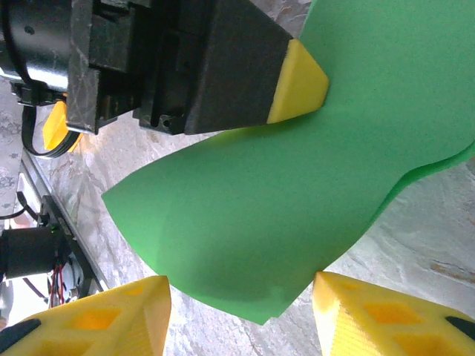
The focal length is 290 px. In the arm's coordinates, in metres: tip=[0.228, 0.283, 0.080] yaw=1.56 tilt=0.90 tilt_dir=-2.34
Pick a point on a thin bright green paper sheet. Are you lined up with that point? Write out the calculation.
Thin bright green paper sheet: at (245, 213)
Going straight down, the gripper lands at: (264, 281)
Error right in the picture: about -0.004 m
Error up in the picture: about 0.025 m
Picture right, in the arm's axes = (cos(yaw), sin(yaw)) = (cos(1.56), sin(1.56)) = (0.011, 1.000)
Picture up, in the arm's axes = (-sin(yaw), cos(yaw)) = (-1.000, 0.011)
Move = error right * picture right + error up * picture up = -0.004 * (0.011, 1.000) + 0.025 * (-1.000, 0.011) = (-0.025, -0.004) m
New position = tip + move = (0.228, 0.283) + (-0.025, -0.004) = (0.203, 0.279) m
Distance to move = sqrt((-0.025)^2 + (-0.004)^2) = 0.025 m
Lined up (within 0.02 m)? 0.025 >= 0.02, so no
